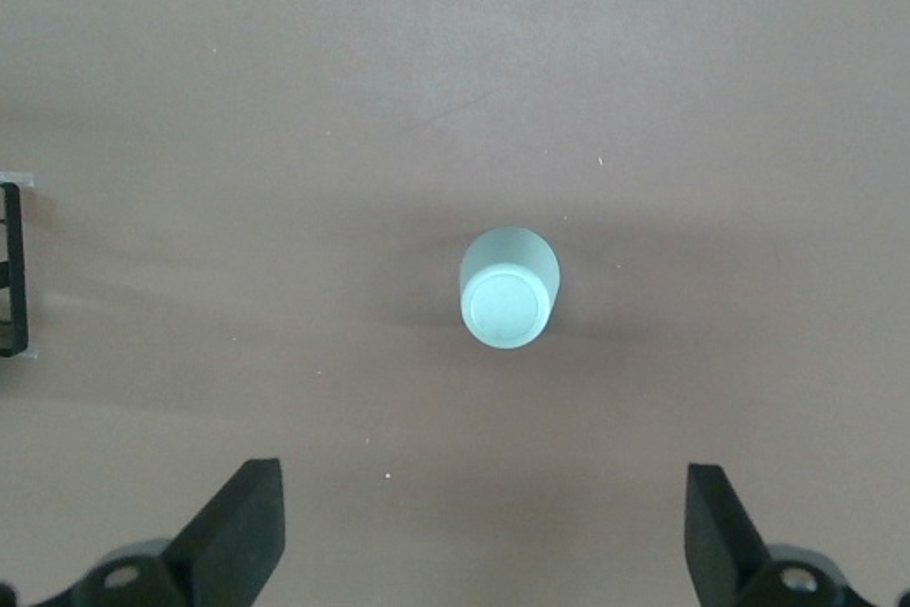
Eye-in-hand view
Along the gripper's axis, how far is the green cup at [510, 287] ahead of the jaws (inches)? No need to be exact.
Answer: 11
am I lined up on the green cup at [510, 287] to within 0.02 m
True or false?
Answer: true
